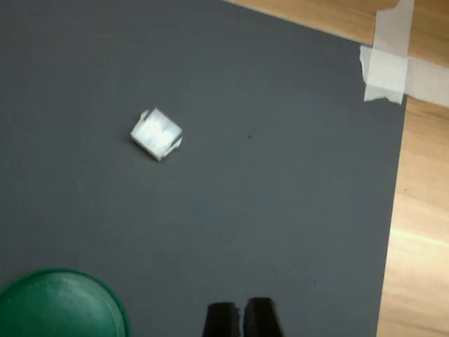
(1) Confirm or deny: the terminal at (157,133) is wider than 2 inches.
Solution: nope
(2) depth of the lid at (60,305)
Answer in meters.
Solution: About 0.253 meters.
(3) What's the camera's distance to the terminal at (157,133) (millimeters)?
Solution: Around 276 millimeters.
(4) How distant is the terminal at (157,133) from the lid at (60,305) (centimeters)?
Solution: Somewhere around 11.8 centimeters.
